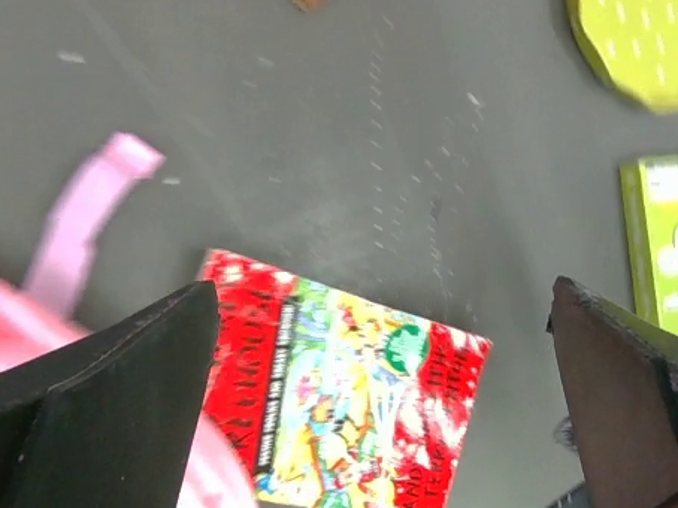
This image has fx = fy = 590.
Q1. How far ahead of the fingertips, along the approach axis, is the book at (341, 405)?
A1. 6.3 cm

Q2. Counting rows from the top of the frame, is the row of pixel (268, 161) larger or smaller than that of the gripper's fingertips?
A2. smaller

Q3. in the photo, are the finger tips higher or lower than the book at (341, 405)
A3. higher

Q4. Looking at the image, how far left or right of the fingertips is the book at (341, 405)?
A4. 2.4 cm left

